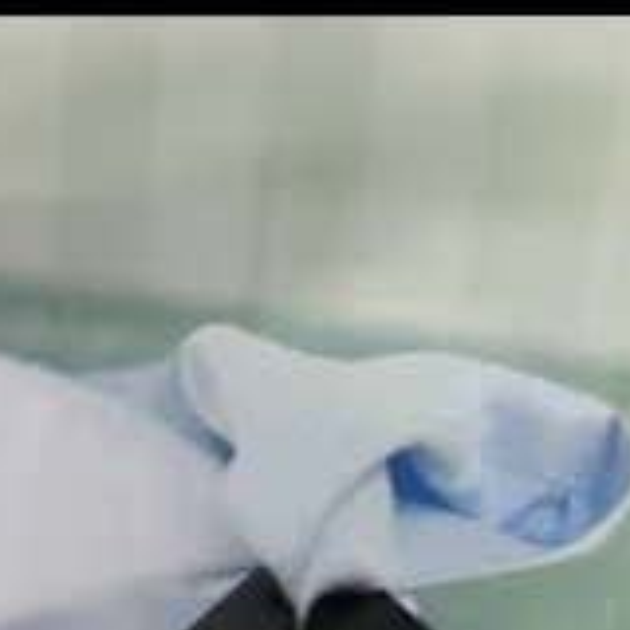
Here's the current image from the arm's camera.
For this image, determine the depth of point 592,395. Report lengths in inches.
Answer: 11.9 in
For this image, determine the depth of point 297,127. Report lengths in inches.
Answer: 12.9 in
For this image, determine the depth of point 561,305. Report lengths in inches.
Answer: 12.0 in
